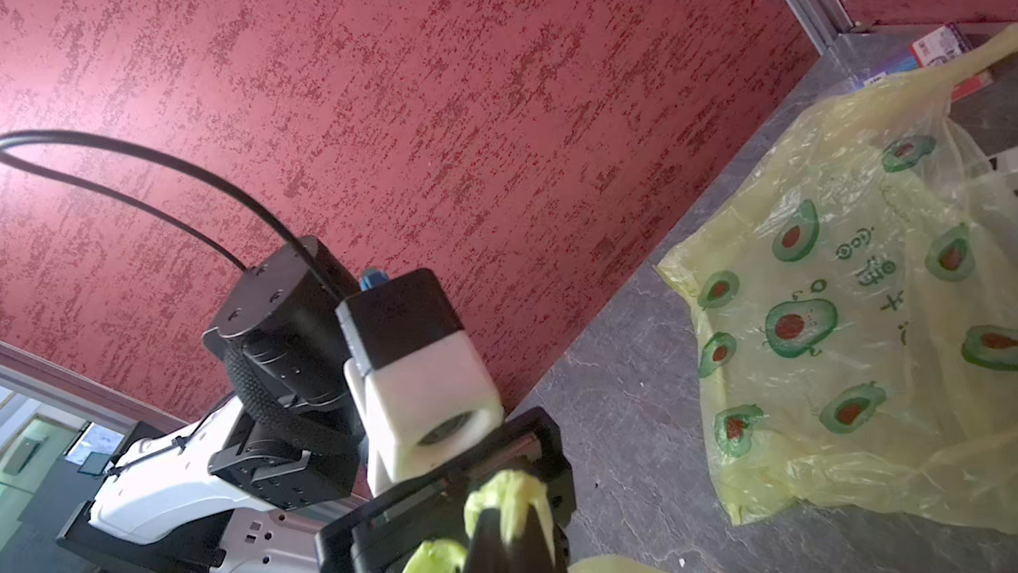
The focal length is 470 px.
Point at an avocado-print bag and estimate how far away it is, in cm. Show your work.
Pixel: (906, 381)
Edges: (830, 97), (998, 529)
Apparent size = √((998 − 830)² + (529 − 97)²) = 464 px
Real size ≈ 37.9 cm
Distance = focal length × real size ÷ apparent size = 470 × 37.9 ÷ 464 = 38.4 cm
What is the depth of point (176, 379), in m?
0.692
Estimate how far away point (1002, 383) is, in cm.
30.8
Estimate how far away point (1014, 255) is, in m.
0.337
